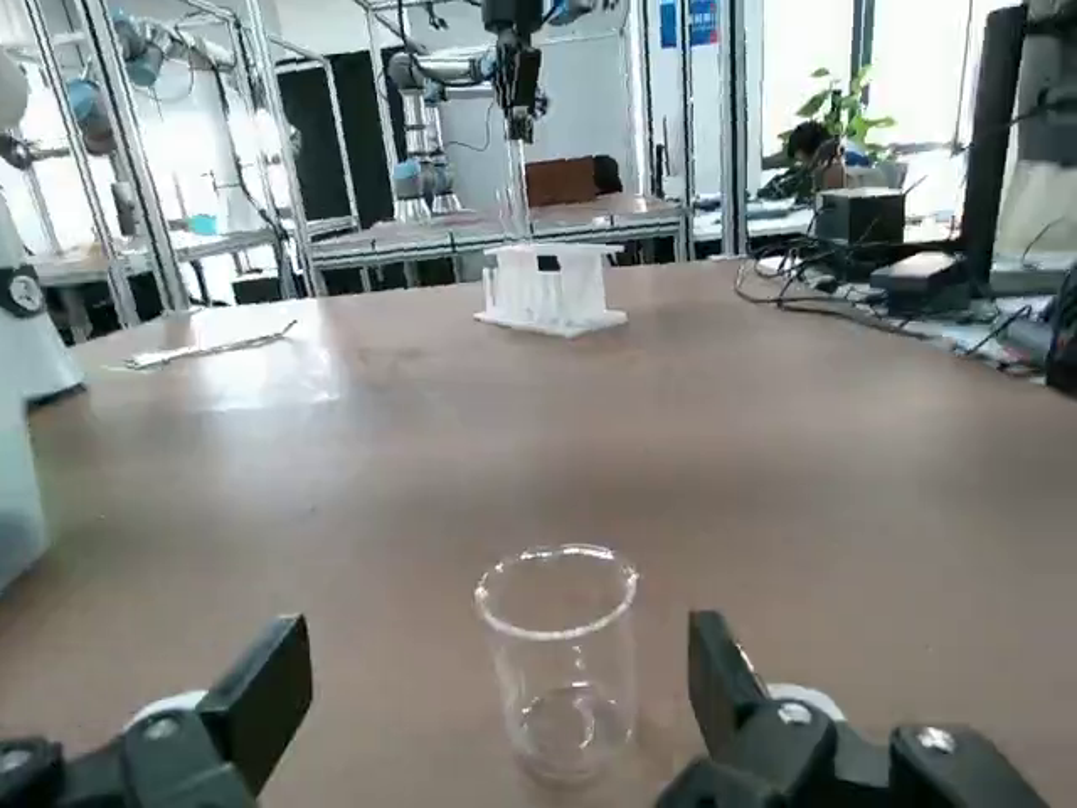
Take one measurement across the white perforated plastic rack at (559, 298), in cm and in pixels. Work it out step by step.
Actual span ~ 11.3 cm
Edges: (550, 333), (553, 242)
Span in pixels = sqrt((553 - 550)**2 + (333 - 242)**2) = 91 px
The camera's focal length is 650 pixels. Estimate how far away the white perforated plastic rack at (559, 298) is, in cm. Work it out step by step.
Distance = focal length * actual span / span in pixels = 650 * 11.3 / 91 = 80.7 cm
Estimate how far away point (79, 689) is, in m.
0.264
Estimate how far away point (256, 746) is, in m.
0.114
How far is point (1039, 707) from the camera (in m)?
0.210
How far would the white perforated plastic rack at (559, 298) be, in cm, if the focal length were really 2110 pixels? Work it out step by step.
Distance = focal length * actual span / span in pixels = 2110 * 11.3 / 91 = 262.0 cm
